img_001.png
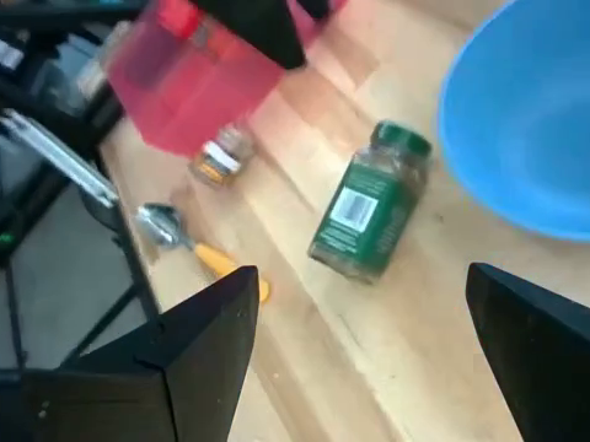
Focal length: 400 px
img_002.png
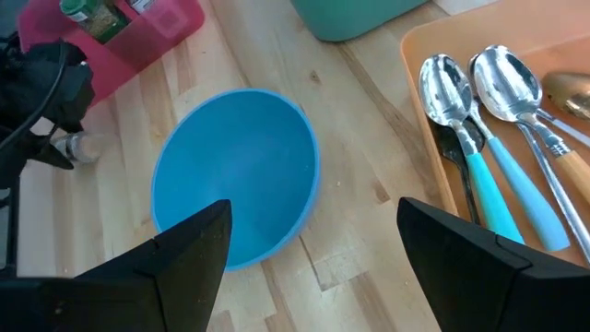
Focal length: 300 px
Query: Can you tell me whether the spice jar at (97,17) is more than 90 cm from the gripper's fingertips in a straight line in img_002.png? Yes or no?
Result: no
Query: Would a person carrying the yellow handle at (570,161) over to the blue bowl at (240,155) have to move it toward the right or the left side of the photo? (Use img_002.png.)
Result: left
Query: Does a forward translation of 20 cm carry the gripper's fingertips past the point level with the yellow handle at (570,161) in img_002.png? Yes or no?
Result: yes
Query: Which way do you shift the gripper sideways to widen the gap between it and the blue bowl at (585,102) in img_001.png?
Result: left
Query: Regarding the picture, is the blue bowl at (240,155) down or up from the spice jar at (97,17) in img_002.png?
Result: down
